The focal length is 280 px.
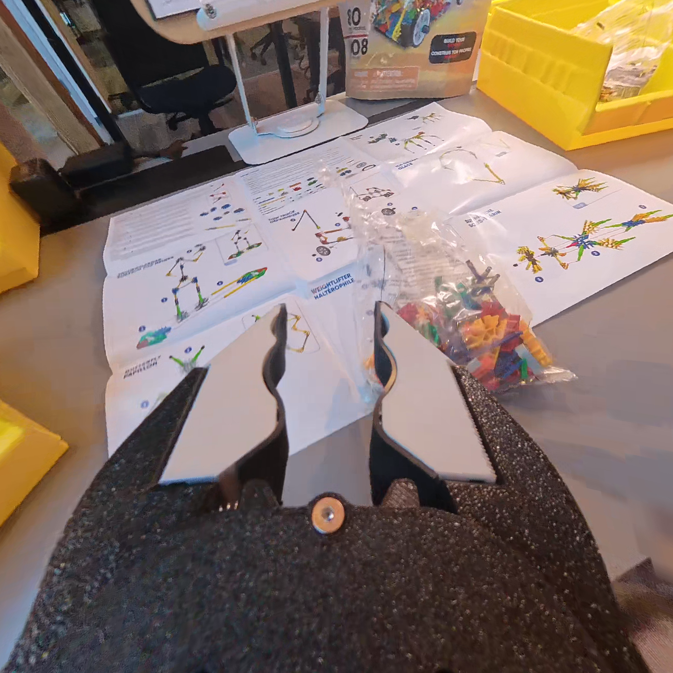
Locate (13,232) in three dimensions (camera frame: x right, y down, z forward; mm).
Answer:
(-396, -128, 346)

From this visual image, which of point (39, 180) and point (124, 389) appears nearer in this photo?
point (124, 389)

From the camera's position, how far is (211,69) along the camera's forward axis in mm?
1691

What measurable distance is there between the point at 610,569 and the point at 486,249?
254 millimetres

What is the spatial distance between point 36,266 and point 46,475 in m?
0.290

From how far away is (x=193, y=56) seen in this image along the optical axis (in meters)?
1.734

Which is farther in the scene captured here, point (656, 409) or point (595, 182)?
point (595, 182)

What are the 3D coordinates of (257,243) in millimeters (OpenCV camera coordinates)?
(-94, -110, 334)

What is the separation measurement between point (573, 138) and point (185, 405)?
20.00 inches

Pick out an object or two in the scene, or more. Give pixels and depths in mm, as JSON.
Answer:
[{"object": "large white instruction sheet", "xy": [225, 291], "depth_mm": 293}, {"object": "toy box", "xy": [411, 47], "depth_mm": 465}]

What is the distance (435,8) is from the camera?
16.89 inches

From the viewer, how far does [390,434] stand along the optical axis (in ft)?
0.236

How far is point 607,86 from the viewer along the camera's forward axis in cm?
39.8

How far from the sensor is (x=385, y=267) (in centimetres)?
21.9

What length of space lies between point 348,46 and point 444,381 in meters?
0.676

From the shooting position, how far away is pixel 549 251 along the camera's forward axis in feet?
0.903

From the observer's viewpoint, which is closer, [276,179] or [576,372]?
[576,372]

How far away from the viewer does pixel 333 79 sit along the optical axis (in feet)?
7.407
